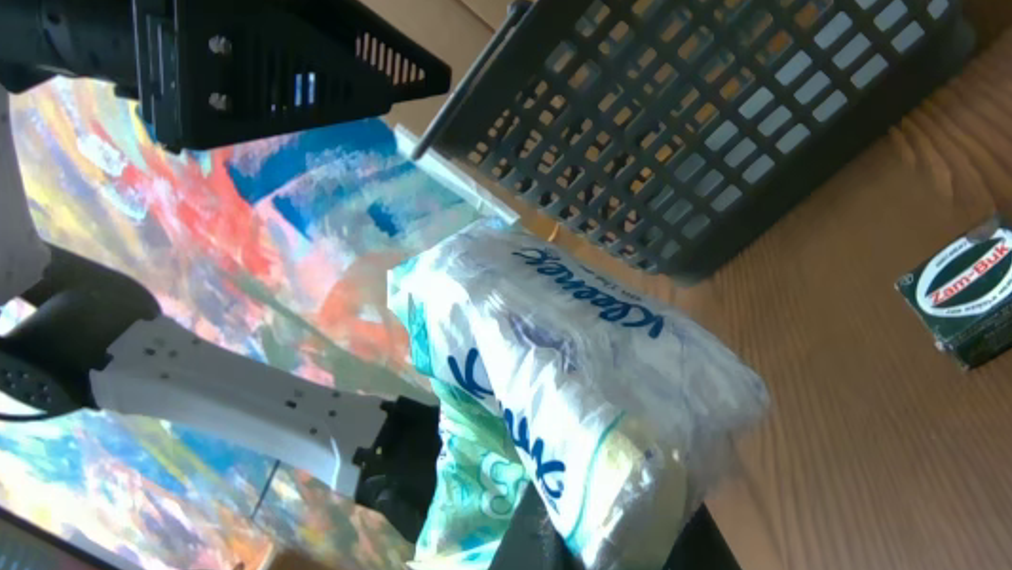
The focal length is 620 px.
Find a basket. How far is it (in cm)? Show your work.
Location: (712, 84)
Edges: (445, 115), (900, 115)
Size in the image = 900 - 445 = 455 px
Real size: about 35.8 cm
Distance = focal length * real size / size in the image = 620 * 35.8 / 455 = 48.8 cm
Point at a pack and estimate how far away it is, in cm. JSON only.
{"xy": [559, 399], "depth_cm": 6.7}
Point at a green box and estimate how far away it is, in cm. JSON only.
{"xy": [990, 295], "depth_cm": 29.2}
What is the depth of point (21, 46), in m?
0.267
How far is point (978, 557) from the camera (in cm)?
24.9
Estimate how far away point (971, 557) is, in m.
0.251
